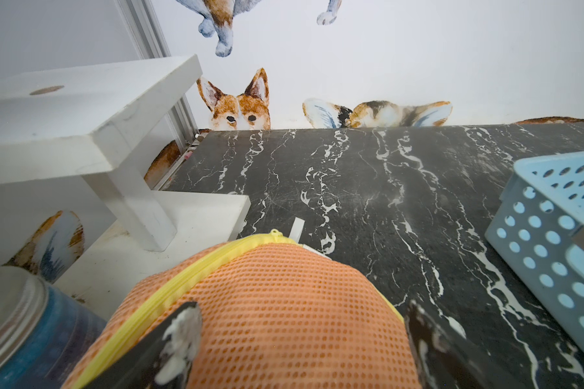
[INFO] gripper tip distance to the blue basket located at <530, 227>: 20 centimeters
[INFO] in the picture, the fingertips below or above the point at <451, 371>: above
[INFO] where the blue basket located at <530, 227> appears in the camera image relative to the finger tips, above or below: above
